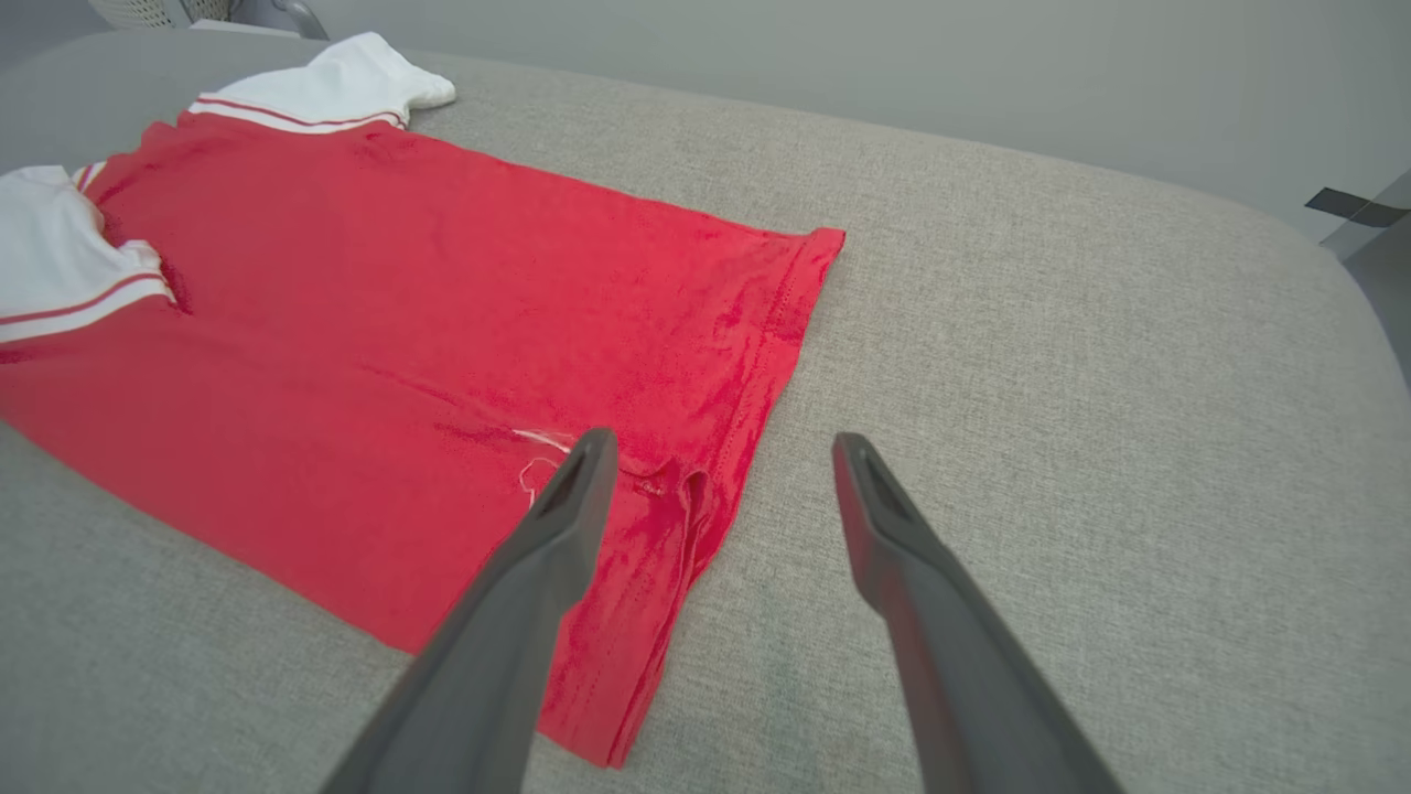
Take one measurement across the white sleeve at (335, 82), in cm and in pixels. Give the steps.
Real size ≈ 14.3 cm
Endpoints: (218, 91), (439, 76)
Apparent size = √((439 - 218)² + (91 - 76)²) = 222 px
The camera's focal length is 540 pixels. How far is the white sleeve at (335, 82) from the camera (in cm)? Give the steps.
Depth = focal length · real size / apparent size = 540 · 14.3 / 222 = 34.8 cm
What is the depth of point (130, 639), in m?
0.203
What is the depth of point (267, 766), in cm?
18.4
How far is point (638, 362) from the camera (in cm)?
24.2
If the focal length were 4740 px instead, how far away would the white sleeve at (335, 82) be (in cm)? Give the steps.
Depth = focal length · real size / apparent size = 4740 · 14.3 / 222 = 305.3 cm
